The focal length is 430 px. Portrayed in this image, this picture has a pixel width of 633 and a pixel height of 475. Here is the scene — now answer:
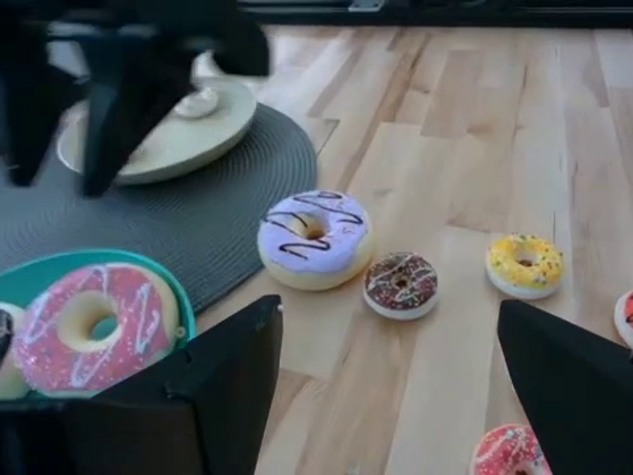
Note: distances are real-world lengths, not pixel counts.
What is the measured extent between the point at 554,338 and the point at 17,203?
47.1cm

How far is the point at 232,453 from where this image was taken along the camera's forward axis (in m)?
0.074

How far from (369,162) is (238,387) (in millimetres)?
334

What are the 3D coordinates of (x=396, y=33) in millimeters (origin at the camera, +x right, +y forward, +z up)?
(117, 616, 297)

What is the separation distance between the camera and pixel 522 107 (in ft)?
1.392

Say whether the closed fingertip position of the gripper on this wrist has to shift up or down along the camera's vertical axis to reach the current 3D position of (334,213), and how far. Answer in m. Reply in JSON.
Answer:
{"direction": "up", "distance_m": 0.038}

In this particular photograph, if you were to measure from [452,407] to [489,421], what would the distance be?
2.0 centimetres

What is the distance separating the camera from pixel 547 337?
8.1 centimetres

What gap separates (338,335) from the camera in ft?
0.862

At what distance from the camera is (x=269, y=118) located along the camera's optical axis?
47.7 cm

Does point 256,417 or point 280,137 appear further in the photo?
point 280,137

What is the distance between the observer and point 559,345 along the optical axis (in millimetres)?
78

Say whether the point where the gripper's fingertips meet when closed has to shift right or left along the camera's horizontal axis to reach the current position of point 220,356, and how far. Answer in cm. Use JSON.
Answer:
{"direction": "left", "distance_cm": 3.6}

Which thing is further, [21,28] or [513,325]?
[21,28]

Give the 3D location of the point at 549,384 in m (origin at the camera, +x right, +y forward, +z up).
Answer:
(0.047, 0.081, -0.029)

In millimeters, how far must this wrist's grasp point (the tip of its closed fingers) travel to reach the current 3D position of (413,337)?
156

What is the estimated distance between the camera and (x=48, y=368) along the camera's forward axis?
0.232 metres

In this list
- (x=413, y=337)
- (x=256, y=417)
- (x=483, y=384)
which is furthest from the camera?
(x=413, y=337)

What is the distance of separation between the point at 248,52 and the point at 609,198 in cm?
28.6

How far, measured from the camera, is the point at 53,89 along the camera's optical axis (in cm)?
24.4

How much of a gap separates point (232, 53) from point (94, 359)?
0.564 ft

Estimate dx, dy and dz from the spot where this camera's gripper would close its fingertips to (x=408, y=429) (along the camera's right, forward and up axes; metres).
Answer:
(0.027, 0.107, -0.079)

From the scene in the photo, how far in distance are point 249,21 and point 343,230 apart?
0.453 feet

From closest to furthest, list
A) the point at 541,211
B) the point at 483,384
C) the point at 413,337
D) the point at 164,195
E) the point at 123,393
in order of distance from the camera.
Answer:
the point at 123,393
the point at 483,384
the point at 413,337
the point at 541,211
the point at 164,195

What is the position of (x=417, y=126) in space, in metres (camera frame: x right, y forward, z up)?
(0.102, 0.424, 0.112)

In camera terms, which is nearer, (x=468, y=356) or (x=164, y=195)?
(x=468, y=356)

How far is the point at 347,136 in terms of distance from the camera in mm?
427
